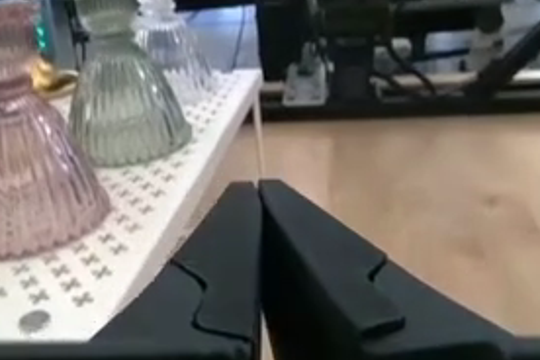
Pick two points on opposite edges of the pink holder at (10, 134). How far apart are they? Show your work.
True span ~ 9.5 cm
Opposite edges: (25, 0), (27, 255)
Apparent span = sqrt((27 - 25)**2 + (255 - 0)**2) = 255 px
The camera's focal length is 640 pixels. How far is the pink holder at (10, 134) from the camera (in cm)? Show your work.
Depth = focal length * true span / apparent span = 640 * 9.5 / 255 = 23.8 cm
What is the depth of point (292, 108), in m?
0.759
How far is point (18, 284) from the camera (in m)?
0.217
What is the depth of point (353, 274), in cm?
7.0
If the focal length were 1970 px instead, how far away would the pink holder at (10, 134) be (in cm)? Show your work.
Depth = focal length * true span / apparent span = 1970 * 9.5 / 255 = 73.4 cm
